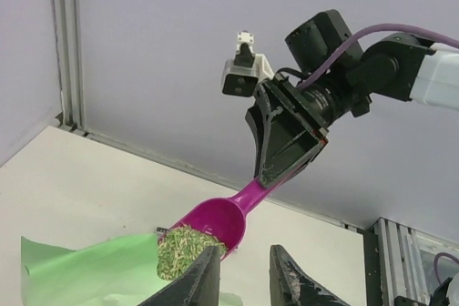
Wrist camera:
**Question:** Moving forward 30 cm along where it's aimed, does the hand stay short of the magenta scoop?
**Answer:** No

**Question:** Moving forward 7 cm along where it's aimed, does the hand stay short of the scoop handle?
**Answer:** Yes

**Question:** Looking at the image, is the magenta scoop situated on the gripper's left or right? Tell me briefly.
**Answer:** Easy: left.

